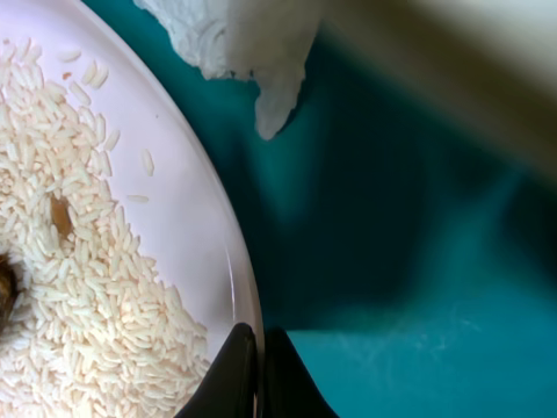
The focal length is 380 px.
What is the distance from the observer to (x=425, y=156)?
0.085 meters

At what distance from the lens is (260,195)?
0.306 ft

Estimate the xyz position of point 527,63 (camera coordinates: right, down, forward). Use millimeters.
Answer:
(49, -29, 77)

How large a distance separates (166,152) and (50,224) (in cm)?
3.8

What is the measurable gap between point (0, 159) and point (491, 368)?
5.33 inches

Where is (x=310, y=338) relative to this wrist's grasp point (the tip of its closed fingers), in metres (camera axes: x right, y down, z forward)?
(0.014, 0.001, 0.007)

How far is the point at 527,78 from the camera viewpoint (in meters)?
0.077

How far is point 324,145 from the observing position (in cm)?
8.8

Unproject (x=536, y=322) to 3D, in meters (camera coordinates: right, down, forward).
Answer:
(0.060, 0.026, 0.090)

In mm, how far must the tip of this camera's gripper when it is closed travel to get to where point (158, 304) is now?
28

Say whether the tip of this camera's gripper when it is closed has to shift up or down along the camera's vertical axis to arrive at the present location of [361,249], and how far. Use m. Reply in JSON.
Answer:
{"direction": "up", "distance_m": 0.024}

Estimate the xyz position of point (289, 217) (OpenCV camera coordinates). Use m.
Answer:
(0.003, 0.002, 0.094)

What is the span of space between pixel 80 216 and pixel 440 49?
93 mm

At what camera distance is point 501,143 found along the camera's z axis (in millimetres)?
82

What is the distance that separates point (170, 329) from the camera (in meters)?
0.098

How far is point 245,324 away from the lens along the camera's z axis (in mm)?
93

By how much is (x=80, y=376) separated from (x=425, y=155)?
0.350 ft

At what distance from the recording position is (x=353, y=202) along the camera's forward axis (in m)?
0.090

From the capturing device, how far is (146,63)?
0.088m

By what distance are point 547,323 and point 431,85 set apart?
6.1 centimetres

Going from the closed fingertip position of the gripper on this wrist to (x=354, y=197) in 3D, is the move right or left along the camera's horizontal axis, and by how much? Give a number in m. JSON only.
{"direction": "right", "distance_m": 0.023}

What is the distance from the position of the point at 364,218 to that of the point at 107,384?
0.272 ft
